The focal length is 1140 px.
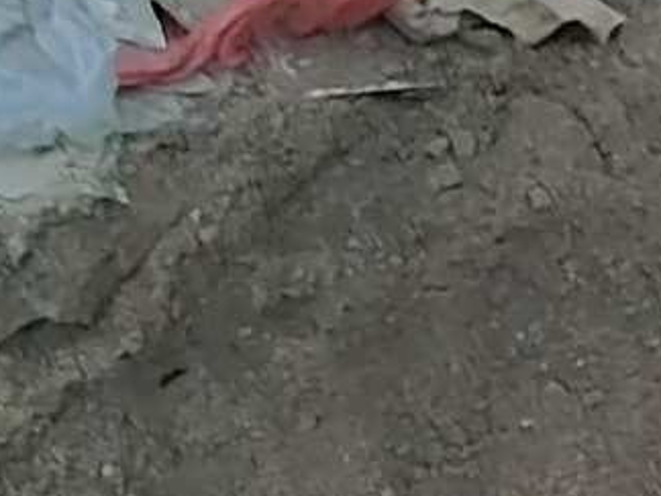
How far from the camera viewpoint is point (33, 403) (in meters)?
0.75

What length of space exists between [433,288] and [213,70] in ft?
0.74

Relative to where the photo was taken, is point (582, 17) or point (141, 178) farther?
point (582, 17)

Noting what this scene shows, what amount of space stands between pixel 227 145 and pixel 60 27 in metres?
0.14

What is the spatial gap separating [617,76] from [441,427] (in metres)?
0.33

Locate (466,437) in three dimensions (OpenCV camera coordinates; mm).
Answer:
(104, 145, 864)

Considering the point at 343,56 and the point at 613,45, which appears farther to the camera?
the point at 613,45

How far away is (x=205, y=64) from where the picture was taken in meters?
0.83

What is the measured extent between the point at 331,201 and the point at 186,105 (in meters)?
0.13

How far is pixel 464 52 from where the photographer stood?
2.969ft

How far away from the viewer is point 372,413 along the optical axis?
2.851 feet

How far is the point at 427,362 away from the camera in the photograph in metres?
0.87

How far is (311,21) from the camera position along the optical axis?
2.850 feet

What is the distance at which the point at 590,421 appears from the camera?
836 millimetres

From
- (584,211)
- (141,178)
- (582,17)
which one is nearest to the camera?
(141,178)

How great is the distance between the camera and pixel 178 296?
796mm

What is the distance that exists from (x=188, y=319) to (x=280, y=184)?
0.385ft

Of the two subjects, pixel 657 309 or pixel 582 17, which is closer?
pixel 657 309

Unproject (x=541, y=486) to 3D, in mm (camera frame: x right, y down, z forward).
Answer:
(152, 172, 812)

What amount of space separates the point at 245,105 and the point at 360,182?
0.353ft

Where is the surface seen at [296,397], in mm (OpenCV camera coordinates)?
(-25, 112, 850)

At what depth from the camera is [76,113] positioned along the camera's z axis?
2.475 feet

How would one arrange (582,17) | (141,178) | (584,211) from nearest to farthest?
(141,178)
(584,211)
(582,17)
